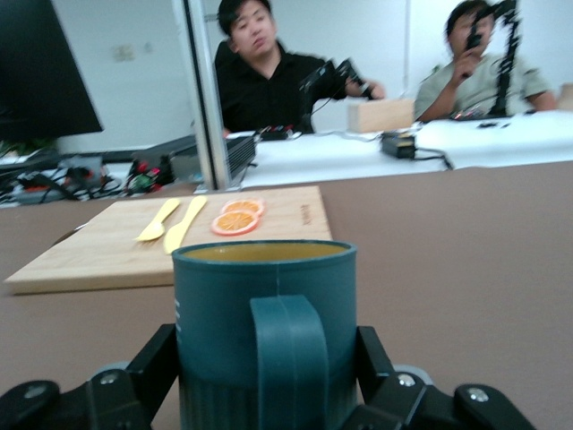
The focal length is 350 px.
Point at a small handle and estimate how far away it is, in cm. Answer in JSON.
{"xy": [291, 340], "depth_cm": 9.8}
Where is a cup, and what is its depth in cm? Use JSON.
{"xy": [265, 308], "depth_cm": 10.5}
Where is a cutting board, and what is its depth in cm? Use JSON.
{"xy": [102, 257], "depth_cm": 37.1}
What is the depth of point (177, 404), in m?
0.209
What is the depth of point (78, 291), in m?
0.342
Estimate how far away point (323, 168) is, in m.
0.750
